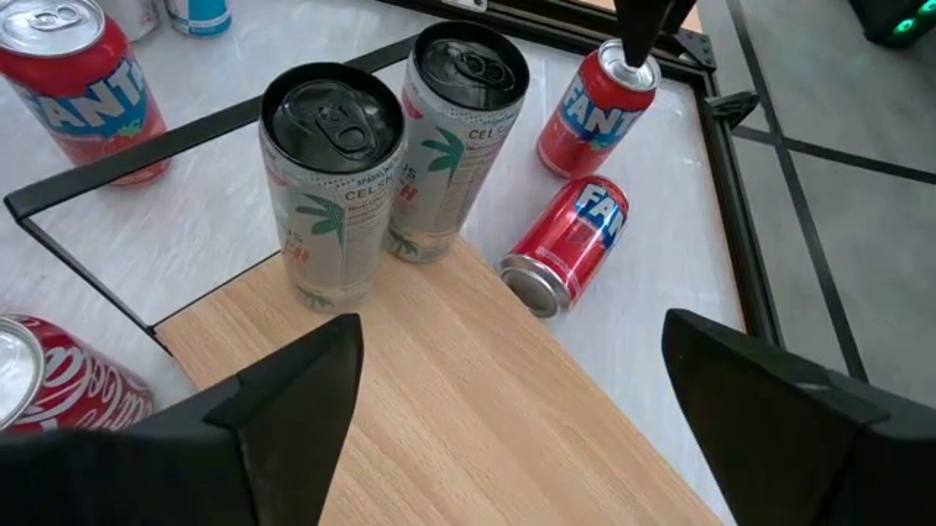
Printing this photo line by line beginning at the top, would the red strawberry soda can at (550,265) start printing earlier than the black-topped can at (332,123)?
No
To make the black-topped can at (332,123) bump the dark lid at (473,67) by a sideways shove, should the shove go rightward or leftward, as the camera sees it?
Rightward
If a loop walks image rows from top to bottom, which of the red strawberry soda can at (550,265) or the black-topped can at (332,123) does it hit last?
The red strawberry soda can
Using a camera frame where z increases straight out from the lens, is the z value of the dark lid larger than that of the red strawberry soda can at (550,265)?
No
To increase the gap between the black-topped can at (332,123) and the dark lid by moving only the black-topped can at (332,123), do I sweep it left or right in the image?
Left
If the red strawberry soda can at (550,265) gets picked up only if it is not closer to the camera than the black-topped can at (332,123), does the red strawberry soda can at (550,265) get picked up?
Yes
